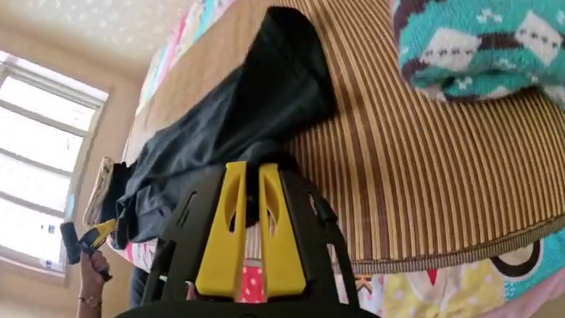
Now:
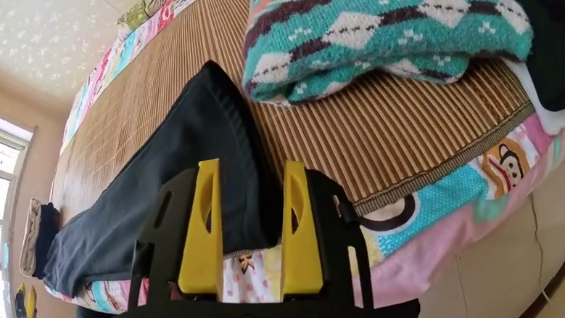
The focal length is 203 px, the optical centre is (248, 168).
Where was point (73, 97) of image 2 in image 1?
[150, 60]
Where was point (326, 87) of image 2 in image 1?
[492, 90]
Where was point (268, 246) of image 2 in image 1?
[397, 272]
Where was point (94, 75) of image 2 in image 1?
[172, 38]
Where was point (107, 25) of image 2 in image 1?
out of view
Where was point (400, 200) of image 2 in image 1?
[530, 244]
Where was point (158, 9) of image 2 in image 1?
out of view
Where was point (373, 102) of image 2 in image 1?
[527, 119]
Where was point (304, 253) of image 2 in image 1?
moved
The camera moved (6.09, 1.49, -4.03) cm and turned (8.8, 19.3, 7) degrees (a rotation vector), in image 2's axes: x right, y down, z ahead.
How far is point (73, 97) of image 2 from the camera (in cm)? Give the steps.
In image 1: (150, 60)
Lens distortion: too large to triangulate
Estimated depth ≈ 127.5 cm
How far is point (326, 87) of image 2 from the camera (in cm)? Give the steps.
In image 1: (492, 90)
Lens distortion: too large to triangulate
Estimated depth ≈ 17.0 cm
